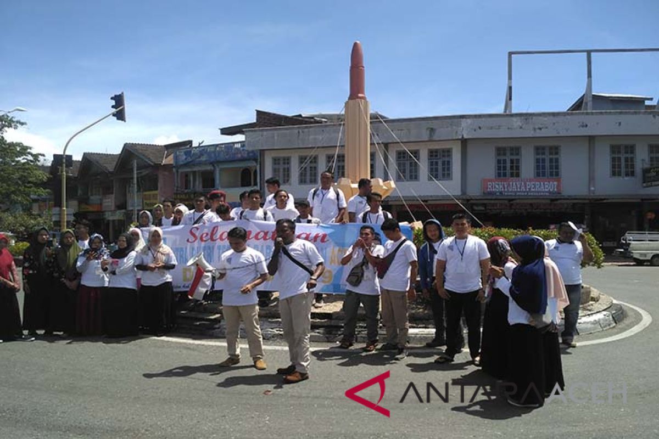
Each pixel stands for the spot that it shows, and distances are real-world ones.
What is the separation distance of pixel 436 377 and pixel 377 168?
23.9 meters

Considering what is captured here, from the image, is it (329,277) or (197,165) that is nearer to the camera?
(329,277)

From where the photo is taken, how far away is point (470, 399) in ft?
17.0

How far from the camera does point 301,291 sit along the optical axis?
19.3ft

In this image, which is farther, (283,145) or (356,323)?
(283,145)

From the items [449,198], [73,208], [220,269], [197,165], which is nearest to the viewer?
[220,269]

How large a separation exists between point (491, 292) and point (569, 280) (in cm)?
204

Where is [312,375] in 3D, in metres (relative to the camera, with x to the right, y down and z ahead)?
(-0.19, 1.75, 6.02)

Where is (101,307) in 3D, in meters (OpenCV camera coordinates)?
(-3.45, 1.33, 8.14)

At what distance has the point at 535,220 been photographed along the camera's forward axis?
29250 mm

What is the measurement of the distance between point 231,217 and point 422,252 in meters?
3.47

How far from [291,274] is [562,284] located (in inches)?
109

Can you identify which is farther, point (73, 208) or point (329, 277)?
point (73, 208)

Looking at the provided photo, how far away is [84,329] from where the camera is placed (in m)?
8.17

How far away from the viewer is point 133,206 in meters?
42.0

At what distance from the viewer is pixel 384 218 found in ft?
28.0

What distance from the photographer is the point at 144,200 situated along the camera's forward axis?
135 feet

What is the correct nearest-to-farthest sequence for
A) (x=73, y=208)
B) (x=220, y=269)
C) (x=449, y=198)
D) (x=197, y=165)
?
(x=220, y=269), (x=449, y=198), (x=197, y=165), (x=73, y=208)

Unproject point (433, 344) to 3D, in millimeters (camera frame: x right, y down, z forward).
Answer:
(1396, 1684, 7199)

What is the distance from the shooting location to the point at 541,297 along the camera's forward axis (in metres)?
4.98

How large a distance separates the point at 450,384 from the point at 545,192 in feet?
80.2

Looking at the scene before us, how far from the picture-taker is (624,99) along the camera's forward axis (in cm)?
3362

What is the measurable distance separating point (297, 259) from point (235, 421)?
1953mm
